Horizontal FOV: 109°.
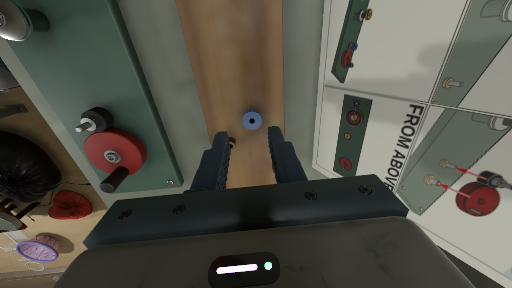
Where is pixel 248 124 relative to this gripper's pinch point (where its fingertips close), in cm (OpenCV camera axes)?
(-0.2, -1.7, 3.7)

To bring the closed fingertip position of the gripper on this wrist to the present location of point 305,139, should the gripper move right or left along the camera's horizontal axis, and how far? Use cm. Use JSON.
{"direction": "right", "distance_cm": 6.9}

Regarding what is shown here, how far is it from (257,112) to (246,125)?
0.019 m

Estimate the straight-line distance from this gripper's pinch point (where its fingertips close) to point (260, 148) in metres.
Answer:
0.066

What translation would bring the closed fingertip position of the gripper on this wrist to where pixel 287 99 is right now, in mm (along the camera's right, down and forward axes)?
(42, -45, 43)

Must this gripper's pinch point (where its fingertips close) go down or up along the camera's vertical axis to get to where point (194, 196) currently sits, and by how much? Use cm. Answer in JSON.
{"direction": "down", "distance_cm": 2.6}

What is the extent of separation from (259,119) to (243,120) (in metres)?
0.017

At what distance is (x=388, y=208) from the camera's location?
6.2 cm

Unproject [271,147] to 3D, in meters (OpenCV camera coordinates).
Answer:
(0.011, 0.003, 0.134)

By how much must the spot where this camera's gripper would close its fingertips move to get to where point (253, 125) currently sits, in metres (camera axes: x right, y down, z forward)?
(0.004, -0.016, 0.038)

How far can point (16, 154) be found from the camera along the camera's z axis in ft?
3.250

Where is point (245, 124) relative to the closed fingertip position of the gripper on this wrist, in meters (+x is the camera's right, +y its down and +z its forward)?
(-0.005, -0.017, 0.037)

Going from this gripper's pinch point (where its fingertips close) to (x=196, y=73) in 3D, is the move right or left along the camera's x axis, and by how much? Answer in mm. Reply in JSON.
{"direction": "left", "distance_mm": 52}

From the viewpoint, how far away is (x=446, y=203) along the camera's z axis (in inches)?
5.27

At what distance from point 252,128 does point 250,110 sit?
20mm

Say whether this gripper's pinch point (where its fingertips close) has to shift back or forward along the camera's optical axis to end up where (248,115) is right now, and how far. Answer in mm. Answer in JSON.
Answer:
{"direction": "forward", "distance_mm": 32}

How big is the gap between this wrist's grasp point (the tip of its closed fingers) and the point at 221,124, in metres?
0.059

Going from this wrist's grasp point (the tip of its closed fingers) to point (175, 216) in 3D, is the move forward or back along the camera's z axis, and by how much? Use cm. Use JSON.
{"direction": "back", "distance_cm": 9.6}

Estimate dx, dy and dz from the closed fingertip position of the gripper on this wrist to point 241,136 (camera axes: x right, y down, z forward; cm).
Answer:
(-1.1, -0.4, 5.5)

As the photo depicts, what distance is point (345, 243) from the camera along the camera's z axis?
2.07 inches
